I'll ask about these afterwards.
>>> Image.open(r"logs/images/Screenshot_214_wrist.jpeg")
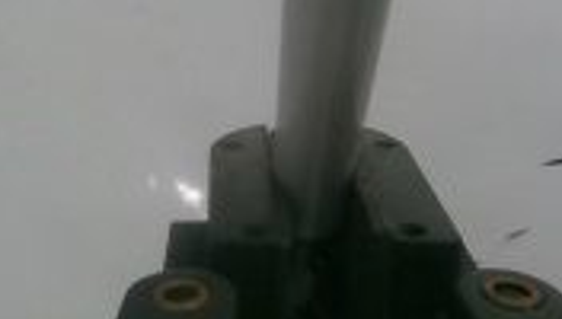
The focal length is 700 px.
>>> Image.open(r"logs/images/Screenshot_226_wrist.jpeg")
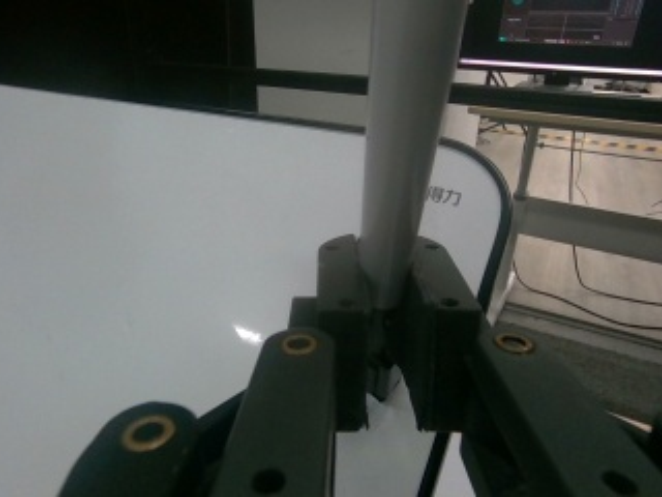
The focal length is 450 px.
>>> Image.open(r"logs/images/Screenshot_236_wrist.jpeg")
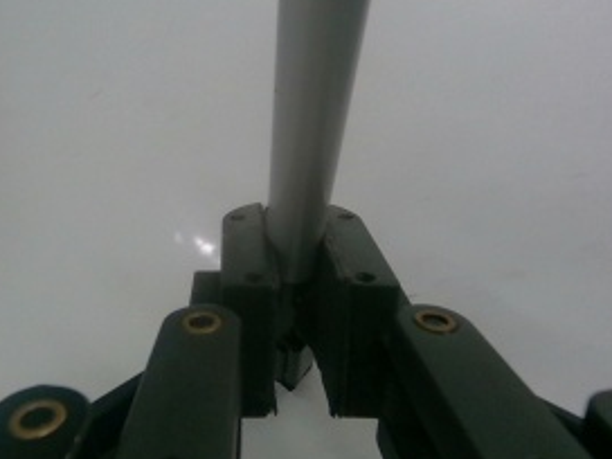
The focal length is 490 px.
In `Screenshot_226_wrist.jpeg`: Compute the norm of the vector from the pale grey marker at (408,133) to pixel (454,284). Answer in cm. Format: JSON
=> {"result_cm": 3.1}
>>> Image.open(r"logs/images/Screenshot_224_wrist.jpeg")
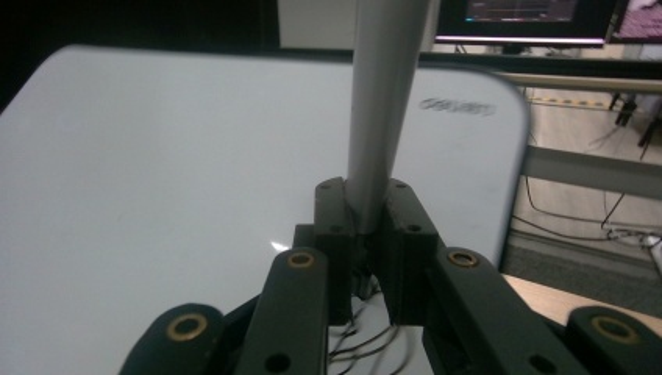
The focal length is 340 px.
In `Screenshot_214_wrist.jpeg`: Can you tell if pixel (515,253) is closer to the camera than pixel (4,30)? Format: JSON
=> {"result": true}
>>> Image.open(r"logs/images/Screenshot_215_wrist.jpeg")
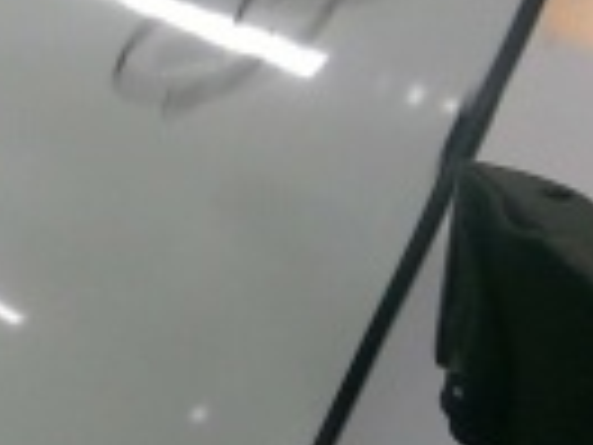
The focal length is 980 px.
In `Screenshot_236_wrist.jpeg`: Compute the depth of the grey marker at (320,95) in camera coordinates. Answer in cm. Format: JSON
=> {"result_cm": 6.9}
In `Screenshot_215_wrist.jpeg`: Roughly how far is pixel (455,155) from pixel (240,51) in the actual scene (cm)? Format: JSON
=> {"result_cm": 4.5}
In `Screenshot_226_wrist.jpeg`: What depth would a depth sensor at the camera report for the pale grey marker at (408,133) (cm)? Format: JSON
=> {"result_cm": 6.8}
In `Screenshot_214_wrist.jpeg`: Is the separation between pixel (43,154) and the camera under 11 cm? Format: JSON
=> {"result": false}
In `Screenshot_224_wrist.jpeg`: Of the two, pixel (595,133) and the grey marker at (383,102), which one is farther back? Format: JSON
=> {"result": "pixel (595,133)"}
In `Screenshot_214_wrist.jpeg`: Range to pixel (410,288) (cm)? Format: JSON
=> {"result_cm": 7.7}
